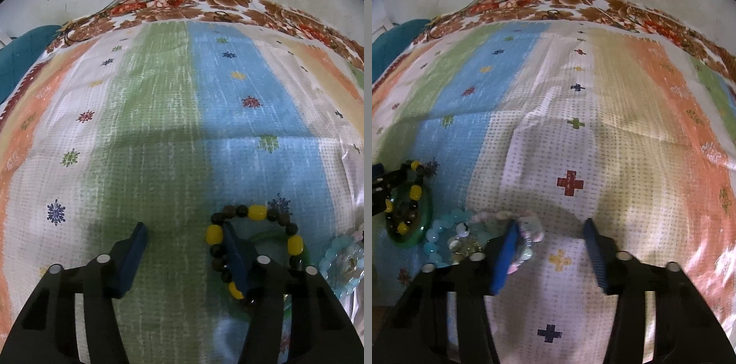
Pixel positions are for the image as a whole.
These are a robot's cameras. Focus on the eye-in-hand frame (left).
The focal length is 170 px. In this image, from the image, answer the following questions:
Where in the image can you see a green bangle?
[267, 238]

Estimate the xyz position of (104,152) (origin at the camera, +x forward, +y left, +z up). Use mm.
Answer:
(142, 70, 27)

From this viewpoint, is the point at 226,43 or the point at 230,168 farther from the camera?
the point at 226,43

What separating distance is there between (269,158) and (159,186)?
9.2 cm

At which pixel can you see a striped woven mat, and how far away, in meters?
(151, 139), 0.144 meters

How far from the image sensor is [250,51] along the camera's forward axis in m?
0.21

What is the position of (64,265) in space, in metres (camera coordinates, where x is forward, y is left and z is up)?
(0.099, 0.092, -0.065)

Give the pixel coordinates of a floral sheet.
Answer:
(180, 10)

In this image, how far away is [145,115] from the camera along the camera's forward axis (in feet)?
0.51

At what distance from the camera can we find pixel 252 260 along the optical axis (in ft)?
0.24

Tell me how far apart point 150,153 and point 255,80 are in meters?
0.16

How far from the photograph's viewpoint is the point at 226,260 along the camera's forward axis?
9.8 centimetres

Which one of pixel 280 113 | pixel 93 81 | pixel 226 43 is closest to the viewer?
pixel 280 113

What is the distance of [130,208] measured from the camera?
0.12 meters

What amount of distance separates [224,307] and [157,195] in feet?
0.31

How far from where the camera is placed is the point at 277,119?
0.481 ft

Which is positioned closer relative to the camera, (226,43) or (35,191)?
(35,191)

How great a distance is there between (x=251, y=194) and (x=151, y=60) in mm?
220

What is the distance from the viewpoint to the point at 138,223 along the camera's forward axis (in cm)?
11.1

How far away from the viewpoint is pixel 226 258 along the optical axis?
3.89 inches
